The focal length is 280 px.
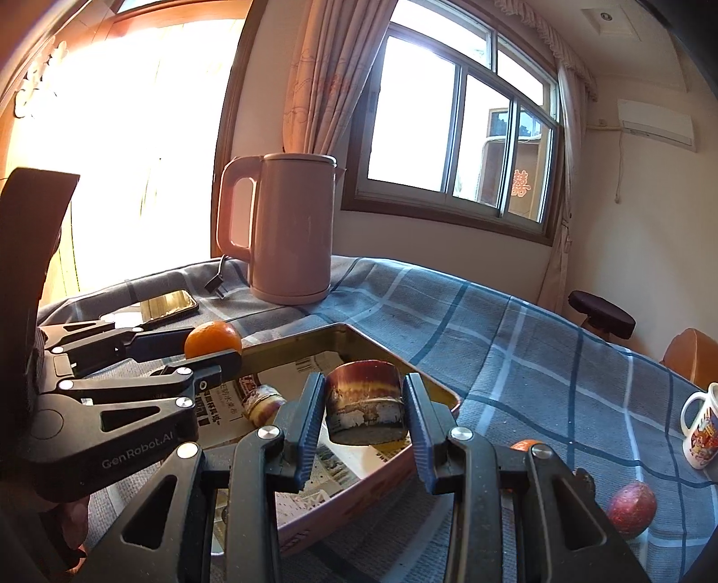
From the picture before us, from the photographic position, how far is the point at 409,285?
17.10 inches

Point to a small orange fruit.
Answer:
(525, 445)

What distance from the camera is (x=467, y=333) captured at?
0.347 metres

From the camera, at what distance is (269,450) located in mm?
70

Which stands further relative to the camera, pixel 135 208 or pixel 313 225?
pixel 135 208

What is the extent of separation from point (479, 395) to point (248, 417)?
0.723 ft

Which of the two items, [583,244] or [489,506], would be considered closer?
[489,506]

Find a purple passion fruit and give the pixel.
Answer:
(631,506)

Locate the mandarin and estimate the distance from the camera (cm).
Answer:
(211, 340), 14.7 cm

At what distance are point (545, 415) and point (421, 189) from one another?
1.291 meters

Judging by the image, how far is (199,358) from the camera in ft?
0.413

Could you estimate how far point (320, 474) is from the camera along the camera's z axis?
0.537ft

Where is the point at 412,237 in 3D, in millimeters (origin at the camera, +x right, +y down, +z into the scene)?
(247, -356, 1319)

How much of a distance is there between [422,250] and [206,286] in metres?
1.172

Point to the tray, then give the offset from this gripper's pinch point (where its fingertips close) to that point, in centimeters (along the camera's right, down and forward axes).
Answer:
(441, 394), offset (6.1, 3.1, 7.2)

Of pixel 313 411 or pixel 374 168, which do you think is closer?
pixel 313 411

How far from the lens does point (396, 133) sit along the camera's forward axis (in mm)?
1151

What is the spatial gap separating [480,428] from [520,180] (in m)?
2.088

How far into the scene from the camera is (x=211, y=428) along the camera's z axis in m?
0.178

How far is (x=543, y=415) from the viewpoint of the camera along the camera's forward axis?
23.4cm

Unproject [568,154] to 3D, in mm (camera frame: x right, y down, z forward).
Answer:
(1625, -1216, 1449)
